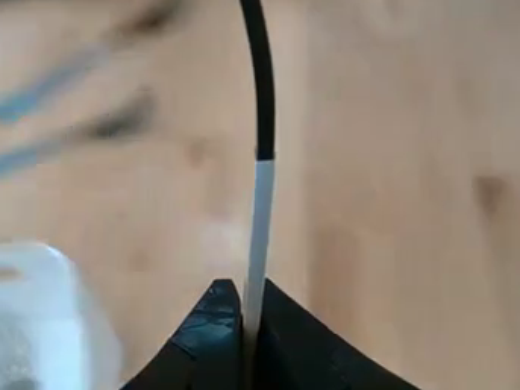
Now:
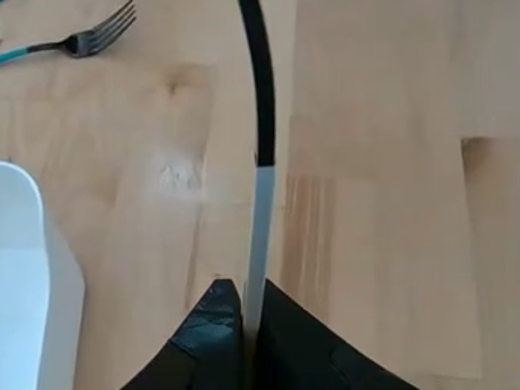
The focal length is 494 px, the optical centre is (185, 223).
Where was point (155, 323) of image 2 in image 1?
hidden
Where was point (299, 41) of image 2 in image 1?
[309, 104]
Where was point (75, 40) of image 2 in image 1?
[105, 125]
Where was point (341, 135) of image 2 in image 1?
[356, 188]
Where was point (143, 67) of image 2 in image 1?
[167, 143]
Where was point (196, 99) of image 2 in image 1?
[217, 167]
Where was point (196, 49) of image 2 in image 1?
[214, 122]
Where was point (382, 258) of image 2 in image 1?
[407, 303]
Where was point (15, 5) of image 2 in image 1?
[54, 100]
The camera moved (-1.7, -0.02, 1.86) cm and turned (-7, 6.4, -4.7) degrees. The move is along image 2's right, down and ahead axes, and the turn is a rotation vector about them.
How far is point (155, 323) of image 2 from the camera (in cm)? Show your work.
In image 1: hidden, so can't triangulate
Depth ≈ 24.9 cm
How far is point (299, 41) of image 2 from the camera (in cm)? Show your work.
In image 1: (309, 104)
Lens distortion: small
With the camera's turn undone = (309, 104) rotated by (7, -6.4, 4.7) degrees = (267, 50)
Shift in x = 267 − 299 = -32 px
Pixels from centre = 267 − 185 = 82 px
Depth = (focal length × move right − pixels from centre × move ahead) ÷ shift = (494 × (-1.7) − 82 × 1.86) ÷ (-32) = (-839.8 − 152.52) ÷ (-32) = -992.32 ÷ (-32) = 31.0 cm
